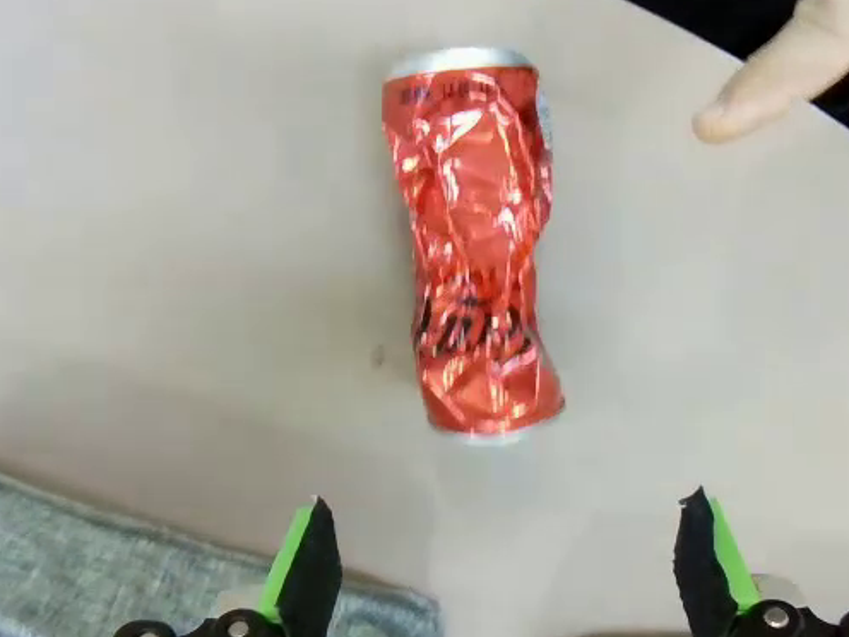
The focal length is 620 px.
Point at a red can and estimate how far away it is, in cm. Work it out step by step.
Pixel: (473, 293)
Opposite edges: (454, 48), (507, 434)
Size in the image = √((507 - 454)² + (434 - 48)²) = 390 px
Real size ≈ 12.6 cm
Depth = focal length × real size / size in the image = 620 × 12.6 / 390 = 20.0 cm
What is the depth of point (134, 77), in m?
0.20
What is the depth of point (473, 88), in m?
0.17
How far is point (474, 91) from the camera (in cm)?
17.6
